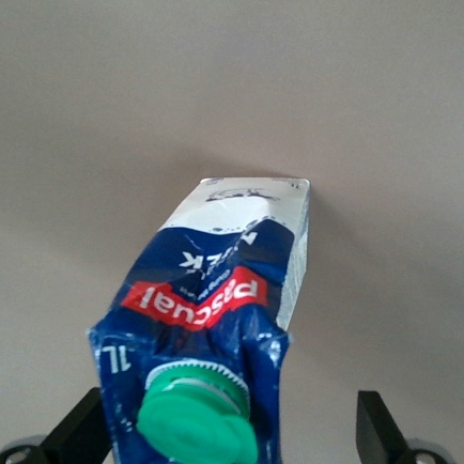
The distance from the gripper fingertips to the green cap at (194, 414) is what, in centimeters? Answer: The green cap at (194, 414) is 5.9 centimeters away.
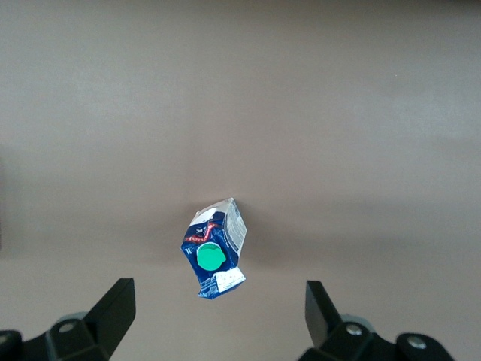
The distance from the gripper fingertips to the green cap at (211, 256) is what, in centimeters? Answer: The green cap at (211, 256) is 18.6 centimeters away.
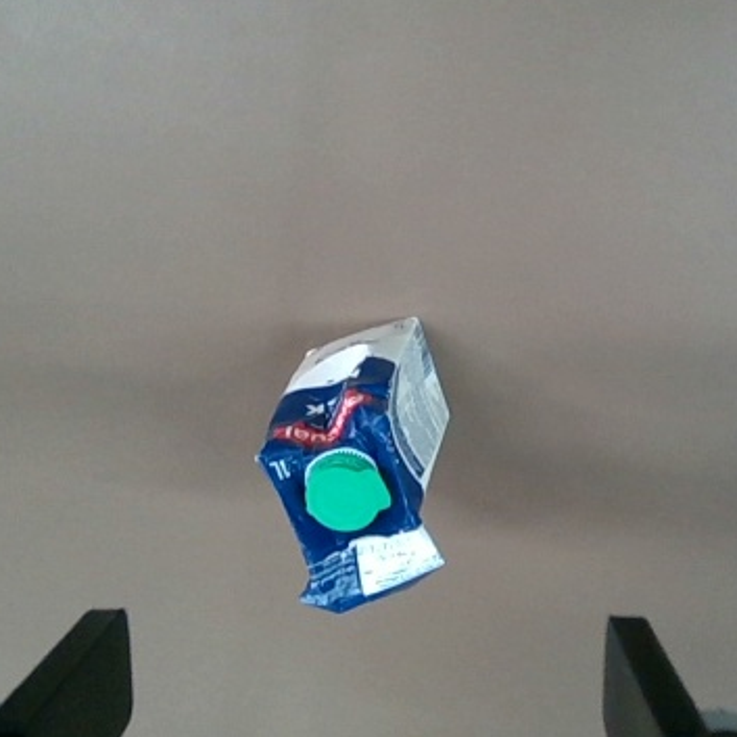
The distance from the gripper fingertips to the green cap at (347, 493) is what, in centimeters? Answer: The green cap at (347, 493) is 16.1 centimeters away.
